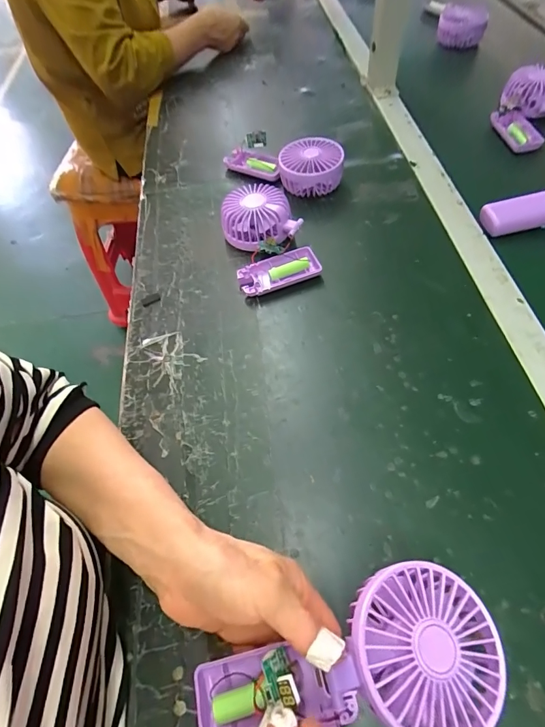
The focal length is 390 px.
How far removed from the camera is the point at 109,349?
1.435m

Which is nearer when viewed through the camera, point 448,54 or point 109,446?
point 109,446

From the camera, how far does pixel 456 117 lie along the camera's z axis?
88.5 centimetres

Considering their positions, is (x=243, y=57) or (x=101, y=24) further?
(x=243, y=57)

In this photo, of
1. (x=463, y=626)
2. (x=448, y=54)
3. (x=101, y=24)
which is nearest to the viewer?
(x=463, y=626)

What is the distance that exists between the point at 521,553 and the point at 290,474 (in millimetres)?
185

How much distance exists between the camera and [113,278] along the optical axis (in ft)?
3.982

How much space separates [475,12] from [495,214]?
0.586 metres

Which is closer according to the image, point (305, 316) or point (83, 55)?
point (305, 316)

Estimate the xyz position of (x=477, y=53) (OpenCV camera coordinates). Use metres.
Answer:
(0.423, -0.640, 0.784)

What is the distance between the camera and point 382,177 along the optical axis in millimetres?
549

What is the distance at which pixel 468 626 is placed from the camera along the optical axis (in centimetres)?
22.9

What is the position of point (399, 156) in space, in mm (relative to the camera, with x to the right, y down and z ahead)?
(194, -315, 581)

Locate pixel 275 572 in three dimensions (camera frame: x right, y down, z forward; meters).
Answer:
(0.002, 0.120, 0.224)

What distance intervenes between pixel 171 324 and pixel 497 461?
353 mm

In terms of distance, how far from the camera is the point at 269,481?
336 mm

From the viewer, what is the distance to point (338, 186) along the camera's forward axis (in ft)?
1.771

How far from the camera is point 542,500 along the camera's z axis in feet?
1.018

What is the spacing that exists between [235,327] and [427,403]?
0.705 ft

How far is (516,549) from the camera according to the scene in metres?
0.292

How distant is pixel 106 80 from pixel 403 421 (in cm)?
81.1

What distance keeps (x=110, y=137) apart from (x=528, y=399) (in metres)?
0.962

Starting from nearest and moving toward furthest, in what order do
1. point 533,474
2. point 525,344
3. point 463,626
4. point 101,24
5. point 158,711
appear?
point 463,626 < point 158,711 < point 533,474 < point 525,344 < point 101,24
